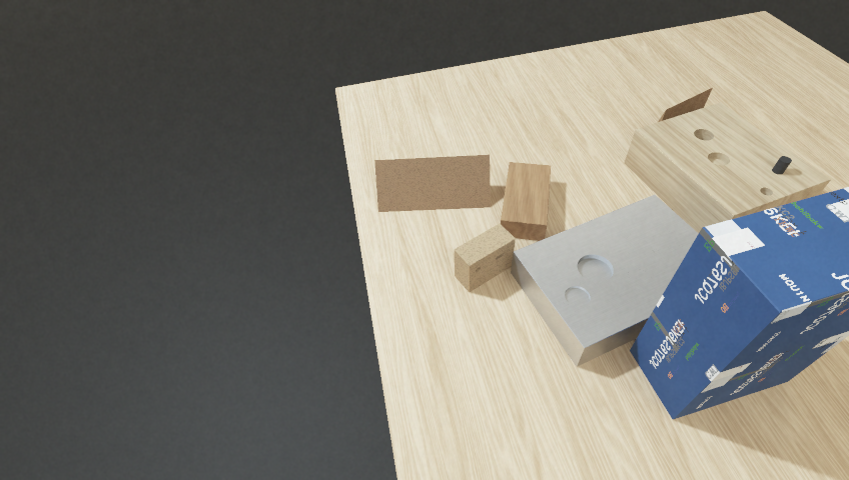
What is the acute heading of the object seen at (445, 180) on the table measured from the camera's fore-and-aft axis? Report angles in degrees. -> 85
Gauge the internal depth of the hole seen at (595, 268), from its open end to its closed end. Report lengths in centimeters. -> 0.8
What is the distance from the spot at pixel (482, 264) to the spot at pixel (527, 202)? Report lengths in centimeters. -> 12.6
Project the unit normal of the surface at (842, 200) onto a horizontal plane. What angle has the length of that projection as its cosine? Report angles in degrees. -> 90
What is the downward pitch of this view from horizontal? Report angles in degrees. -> 50
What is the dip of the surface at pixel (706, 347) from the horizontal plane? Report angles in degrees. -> 90
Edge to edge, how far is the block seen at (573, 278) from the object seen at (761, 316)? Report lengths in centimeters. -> 0.9
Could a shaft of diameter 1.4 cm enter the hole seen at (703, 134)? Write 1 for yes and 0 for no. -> 1
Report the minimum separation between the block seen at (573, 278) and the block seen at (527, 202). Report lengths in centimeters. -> 2.4
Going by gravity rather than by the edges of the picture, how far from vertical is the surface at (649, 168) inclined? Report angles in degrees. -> 0
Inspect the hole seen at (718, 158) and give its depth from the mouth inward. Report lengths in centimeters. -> 1.0
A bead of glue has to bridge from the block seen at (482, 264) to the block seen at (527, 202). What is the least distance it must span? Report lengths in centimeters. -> 2.5
